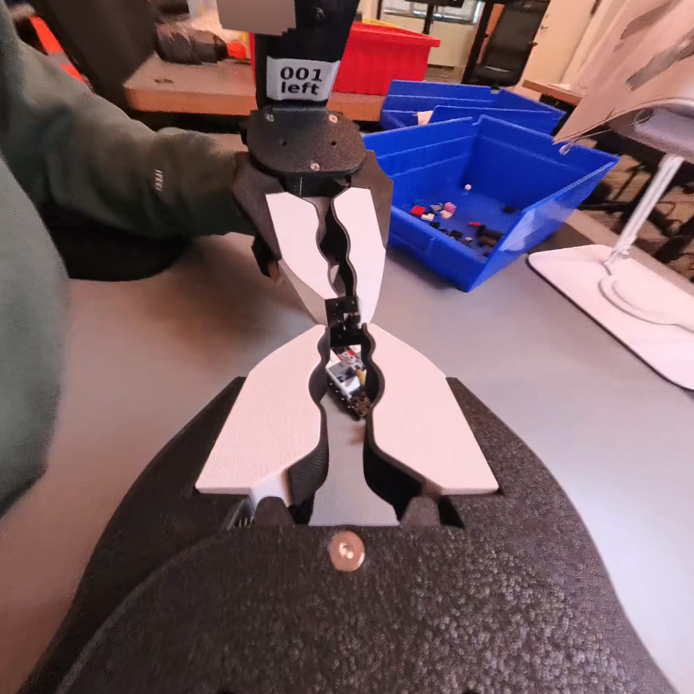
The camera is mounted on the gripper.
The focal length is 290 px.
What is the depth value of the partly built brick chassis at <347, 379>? approximately 0.240 meters
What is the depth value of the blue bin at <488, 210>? approximately 0.478 meters
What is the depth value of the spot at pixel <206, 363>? approximately 0.241 meters
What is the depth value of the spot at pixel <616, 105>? approximately 0.269 meters
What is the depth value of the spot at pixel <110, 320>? approximately 0.261 meters
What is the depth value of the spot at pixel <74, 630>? approximately 0.044 meters
